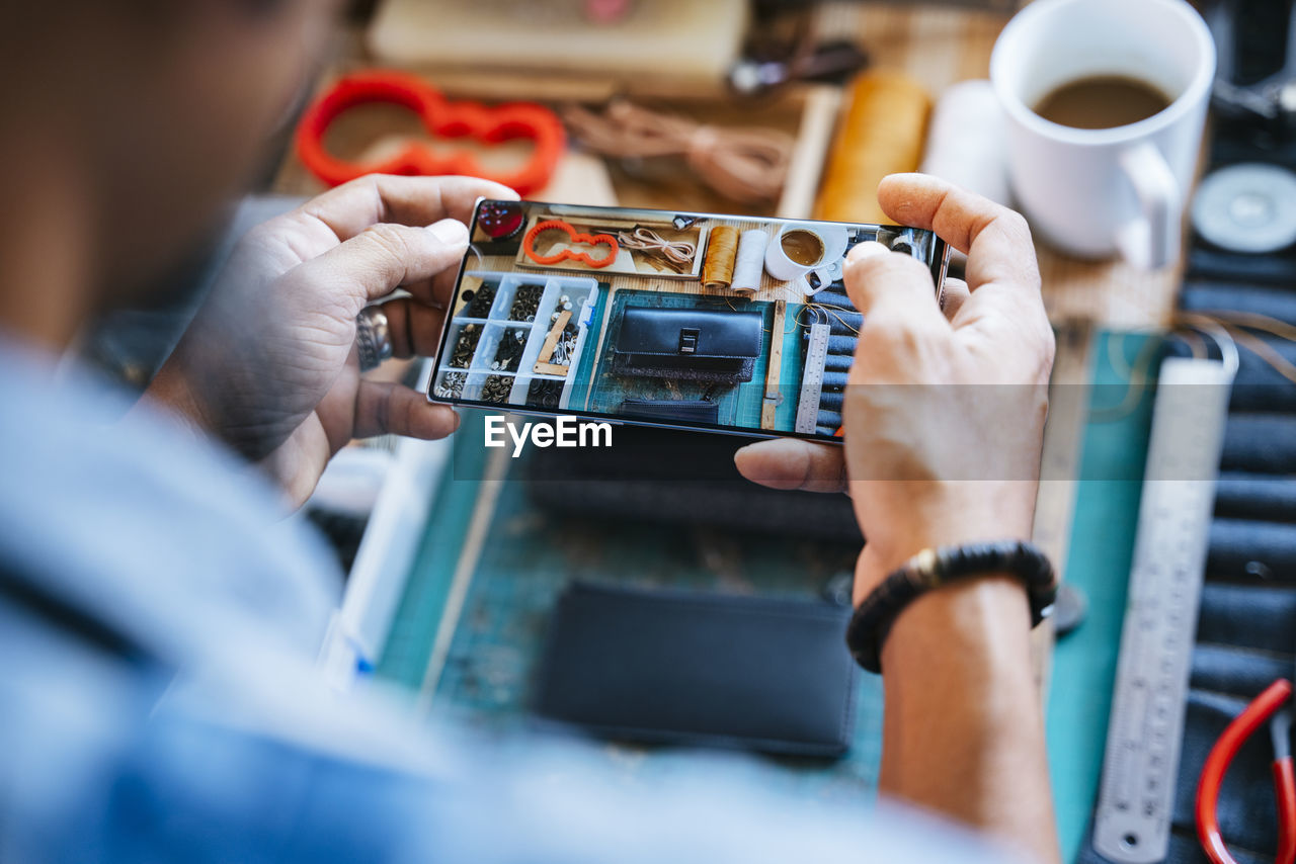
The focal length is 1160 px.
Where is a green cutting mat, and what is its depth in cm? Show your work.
Position in the image: (740, 567)
Opposite edges: (403, 603), (1124, 603)
Size in the image = 1124 - 403 = 721 px
Real size ≈ 32.3 cm
Distance = focal length * real size / size in the image = 1160 * 32.3 / 721 = 52.0 cm
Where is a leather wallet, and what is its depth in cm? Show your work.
Position in the image: (702, 669)
Opposite edges: (546, 656), (855, 684)
Size in the image = sqrt((855 - 546)^2 + (684 - 656)^2) = 310 px
Real size ≈ 13.0 cm
Distance = focal length * real size / size in the image = 1160 * 13.0 / 310 = 48.6 cm
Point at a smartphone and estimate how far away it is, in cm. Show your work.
Position in the image: (657, 317)
Opposite edges: (448, 317), (938, 296)
Size in the image = sqrt((938 - 448)^2 + (317 - 296)^2) = 490 px
Real size ≈ 15.6 cm
Distance = focal length * real size / size in the image = 1160 * 15.6 / 490 = 36.9 cm
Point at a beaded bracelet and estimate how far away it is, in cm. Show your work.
Position in the image: (943, 574)
Opposite edges: (846, 628), (1046, 555)
Size in the image = sqrt((1046 - 846)^2 + (628 - 555)^2) = 213 px
Real size ≈ 6.0 cm
Distance = focal length * real size / size in the image = 1160 * 6.0 / 213 = 32.7 cm
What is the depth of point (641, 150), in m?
0.57
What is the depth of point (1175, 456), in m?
0.49
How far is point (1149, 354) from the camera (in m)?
0.52
